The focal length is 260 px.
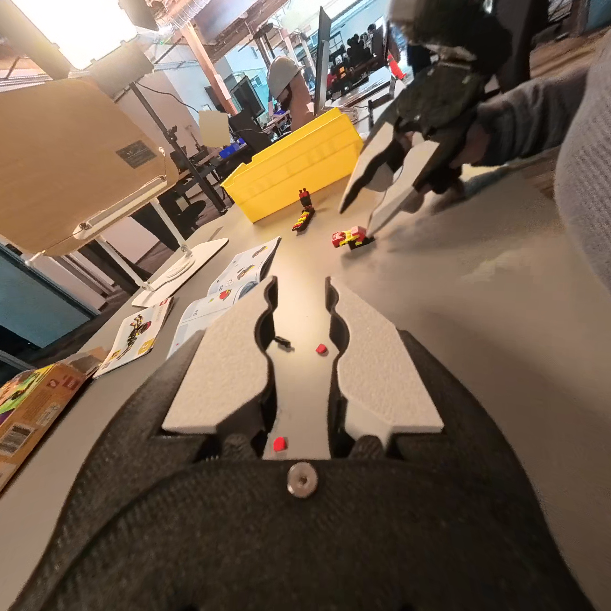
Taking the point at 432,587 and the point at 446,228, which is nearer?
the point at 432,587

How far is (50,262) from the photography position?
3.30m

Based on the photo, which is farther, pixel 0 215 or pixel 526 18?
pixel 526 18

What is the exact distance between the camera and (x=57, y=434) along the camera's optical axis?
1.045 feet

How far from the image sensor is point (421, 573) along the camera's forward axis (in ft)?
0.13

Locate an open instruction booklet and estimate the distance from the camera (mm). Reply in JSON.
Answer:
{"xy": [231, 291], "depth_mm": 332}

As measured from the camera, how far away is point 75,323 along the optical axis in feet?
11.76

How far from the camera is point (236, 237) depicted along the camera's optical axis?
1.924 feet

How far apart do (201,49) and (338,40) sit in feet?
8.59

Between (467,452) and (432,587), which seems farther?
(467,452)

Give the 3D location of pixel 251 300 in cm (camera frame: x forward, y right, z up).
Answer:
(11.1, -2.4, 0.2)

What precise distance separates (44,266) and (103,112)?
3.95 metres

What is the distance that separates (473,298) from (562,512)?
12.4cm

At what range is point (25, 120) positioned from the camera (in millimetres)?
420

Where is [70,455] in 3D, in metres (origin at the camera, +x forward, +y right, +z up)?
(0.274, -0.251, -0.160)

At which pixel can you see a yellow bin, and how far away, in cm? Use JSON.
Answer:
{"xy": [294, 165], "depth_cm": 51.2}

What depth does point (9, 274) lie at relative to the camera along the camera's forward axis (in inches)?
121.01

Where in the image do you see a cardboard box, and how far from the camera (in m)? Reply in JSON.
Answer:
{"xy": [30, 407], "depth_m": 0.318}

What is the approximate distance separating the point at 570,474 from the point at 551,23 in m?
5.05

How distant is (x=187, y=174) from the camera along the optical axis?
2539 mm
